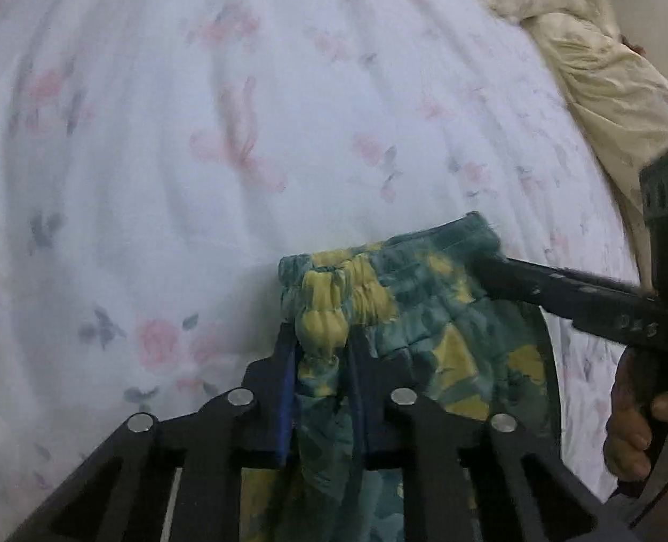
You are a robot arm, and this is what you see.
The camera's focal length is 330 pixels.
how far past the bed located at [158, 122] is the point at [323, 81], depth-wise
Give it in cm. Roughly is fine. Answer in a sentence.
I'd say 5 centimeters.
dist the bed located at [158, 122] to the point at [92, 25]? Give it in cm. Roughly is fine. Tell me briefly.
Straight line: 9 centimeters.
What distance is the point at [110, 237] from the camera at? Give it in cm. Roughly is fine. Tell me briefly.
About 11 centimeters.
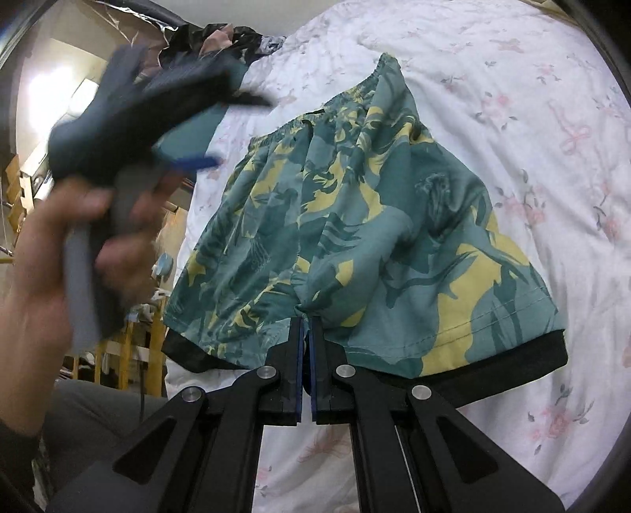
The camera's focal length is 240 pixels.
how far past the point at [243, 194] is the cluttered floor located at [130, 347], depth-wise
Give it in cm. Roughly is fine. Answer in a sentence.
I'd say 89 centimeters.
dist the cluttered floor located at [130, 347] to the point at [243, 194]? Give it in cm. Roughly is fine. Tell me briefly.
Straight line: 155 centimeters.
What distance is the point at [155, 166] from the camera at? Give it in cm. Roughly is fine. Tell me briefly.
About 12 centimeters.
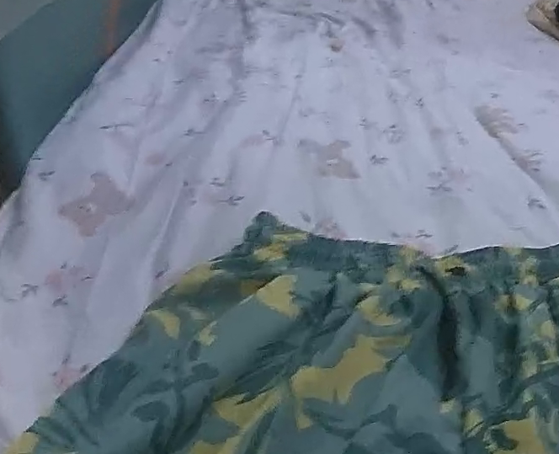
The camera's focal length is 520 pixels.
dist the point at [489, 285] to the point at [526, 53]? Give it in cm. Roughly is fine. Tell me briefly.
Straight line: 71 centimeters.
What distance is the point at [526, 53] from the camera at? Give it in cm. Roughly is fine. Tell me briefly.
About 86 centimeters.
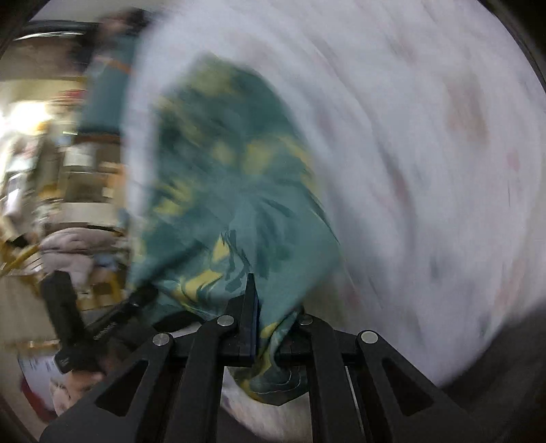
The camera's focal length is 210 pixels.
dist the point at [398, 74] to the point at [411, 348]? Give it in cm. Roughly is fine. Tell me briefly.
Straight line: 23 centimeters.
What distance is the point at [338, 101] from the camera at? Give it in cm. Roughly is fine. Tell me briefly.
About 16 centimeters.
